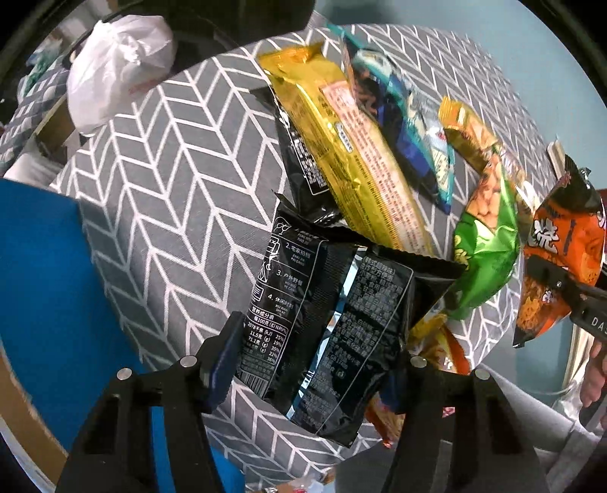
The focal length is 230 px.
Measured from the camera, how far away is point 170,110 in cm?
13.7

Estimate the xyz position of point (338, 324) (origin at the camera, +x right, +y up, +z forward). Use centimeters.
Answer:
(1.4, -2.7, 8.6)

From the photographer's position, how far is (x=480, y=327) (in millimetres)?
174

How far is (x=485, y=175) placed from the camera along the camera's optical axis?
0.408 feet

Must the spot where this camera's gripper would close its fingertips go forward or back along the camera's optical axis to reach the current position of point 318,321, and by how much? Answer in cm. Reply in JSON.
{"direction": "back", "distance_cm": 4.1}

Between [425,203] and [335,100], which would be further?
[425,203]

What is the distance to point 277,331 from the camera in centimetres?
9.5

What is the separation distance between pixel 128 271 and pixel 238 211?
3.73 inches

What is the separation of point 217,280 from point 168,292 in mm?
38

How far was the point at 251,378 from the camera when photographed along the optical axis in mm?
99

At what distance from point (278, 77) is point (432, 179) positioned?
0.119 metres

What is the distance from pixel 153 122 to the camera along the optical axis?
13.5 cm

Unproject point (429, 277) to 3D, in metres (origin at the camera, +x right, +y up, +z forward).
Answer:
(0.049, -0.009, 0.080)

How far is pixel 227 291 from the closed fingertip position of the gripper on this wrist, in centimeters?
5.2

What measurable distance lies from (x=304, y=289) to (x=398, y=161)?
9.8 cm

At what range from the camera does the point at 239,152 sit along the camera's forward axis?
0.477 ft

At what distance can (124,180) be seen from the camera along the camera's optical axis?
13.3cm

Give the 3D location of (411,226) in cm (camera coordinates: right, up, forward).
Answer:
(6.0, 1.6, 11.8)

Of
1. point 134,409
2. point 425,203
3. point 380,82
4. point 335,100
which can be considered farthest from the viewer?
point 425,203

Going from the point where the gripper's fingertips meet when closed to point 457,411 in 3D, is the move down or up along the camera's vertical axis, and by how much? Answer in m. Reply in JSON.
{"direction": "down", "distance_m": 0.021}

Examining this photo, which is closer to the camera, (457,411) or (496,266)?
(457,411)

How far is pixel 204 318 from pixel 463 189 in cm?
24.0

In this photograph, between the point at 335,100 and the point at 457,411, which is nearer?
the point at 457,411

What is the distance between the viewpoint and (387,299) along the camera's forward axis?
80 mm

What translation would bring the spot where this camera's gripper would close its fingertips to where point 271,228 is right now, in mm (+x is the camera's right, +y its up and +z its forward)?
(-19, 52, 18)

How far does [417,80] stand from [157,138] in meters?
0.246

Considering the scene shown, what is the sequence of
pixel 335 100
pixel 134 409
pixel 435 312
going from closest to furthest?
1. pixel 134 409
2. pixel 335 100
3. pixel 435 312
